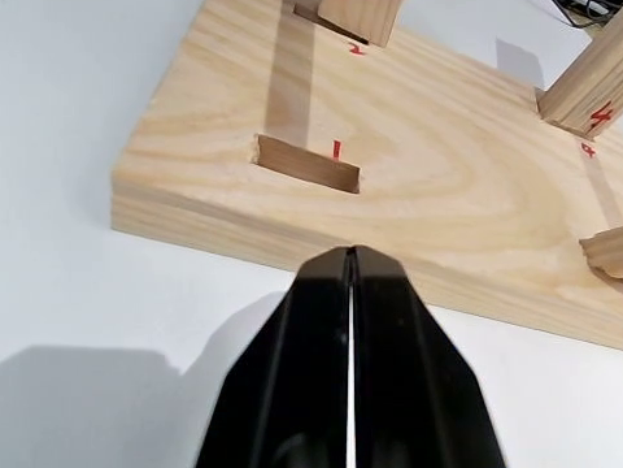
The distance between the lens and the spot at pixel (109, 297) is twelve centimetres.
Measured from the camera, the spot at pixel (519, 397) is fourteen centimetres away.
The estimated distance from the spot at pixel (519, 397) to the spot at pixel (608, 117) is sixteen centimetres.
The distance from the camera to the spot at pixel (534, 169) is seventeen centimetres.
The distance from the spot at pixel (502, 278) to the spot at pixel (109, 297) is thirteen centimetres.
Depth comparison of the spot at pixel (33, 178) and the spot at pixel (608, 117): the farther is the spot at pixel (608, 117).
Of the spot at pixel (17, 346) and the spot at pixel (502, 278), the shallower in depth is the spot at pixel (17, 346).
